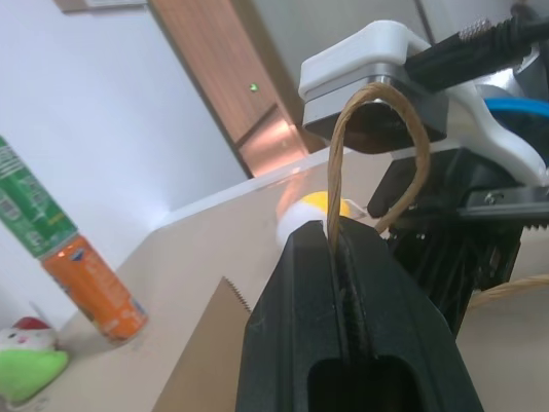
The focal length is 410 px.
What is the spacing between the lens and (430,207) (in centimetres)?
15.6

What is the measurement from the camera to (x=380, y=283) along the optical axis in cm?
6.7

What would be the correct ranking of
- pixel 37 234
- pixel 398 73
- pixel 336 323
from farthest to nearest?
pixel 37 234
pixel 398 73
pixel 336 323

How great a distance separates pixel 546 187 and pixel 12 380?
1.864 ft

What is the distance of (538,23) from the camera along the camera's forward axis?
11.0cm

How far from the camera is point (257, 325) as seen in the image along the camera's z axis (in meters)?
0.07

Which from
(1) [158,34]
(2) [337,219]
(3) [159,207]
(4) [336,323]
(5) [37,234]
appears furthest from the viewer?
(1) [158,34]

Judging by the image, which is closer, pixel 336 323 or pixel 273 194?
pixel 336 323

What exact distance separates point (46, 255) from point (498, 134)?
467 millimetres

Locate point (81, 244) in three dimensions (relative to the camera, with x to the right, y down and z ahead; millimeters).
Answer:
(-226, 45, 485)

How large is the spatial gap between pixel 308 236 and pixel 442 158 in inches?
4.28

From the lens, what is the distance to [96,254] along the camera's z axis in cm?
49.5

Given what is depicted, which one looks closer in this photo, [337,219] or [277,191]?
[337,219]

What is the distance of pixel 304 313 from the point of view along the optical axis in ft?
0.21

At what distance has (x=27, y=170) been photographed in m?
0.47

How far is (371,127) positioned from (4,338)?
0.56m

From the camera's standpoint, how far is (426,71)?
0.399 ft

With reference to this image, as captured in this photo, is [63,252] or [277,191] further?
[277,191]

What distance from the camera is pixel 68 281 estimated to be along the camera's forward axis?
468 millimetres

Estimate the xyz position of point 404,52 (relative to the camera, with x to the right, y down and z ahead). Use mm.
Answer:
(40, -47, 124)

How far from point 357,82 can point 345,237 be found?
6.7cm

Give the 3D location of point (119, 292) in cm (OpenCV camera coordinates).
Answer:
(-18.5, 10.4, 49.4)
